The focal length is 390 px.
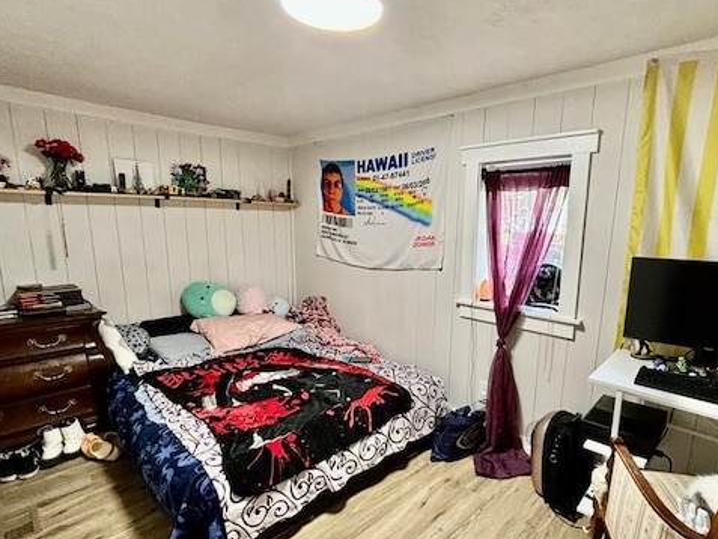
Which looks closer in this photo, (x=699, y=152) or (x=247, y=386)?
(x=699, y=152)

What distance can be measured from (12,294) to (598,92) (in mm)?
3782

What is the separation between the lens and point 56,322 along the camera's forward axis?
262 cm

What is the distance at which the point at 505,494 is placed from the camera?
202 cm

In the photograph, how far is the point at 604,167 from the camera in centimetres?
192

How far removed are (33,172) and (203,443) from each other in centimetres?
230

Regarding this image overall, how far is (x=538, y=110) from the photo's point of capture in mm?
2161

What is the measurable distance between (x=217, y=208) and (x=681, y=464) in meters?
3.76

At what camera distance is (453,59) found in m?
1.91

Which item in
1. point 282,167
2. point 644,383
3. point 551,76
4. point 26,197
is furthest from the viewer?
point 282,167

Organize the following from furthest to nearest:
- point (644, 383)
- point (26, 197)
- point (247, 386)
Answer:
point (26, 197)
point (247, 386)
point (644, 383)

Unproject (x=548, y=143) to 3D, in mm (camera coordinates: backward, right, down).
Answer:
(-2105, 1058, -693)

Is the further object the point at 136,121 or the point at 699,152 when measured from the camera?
the point at 136,121

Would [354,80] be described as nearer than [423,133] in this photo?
Yes

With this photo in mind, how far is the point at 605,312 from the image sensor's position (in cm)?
194

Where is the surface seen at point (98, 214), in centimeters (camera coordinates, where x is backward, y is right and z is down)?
(-319, -187, -39)

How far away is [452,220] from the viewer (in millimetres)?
2642

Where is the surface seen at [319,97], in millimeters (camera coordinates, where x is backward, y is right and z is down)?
(-2613, -224, -1083)

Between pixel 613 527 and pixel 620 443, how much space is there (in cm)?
27

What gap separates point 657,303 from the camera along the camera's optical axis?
1640 mm

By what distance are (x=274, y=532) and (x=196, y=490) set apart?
451mm

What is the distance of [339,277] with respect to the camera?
3.66m

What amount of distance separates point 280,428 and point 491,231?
165 centimetres
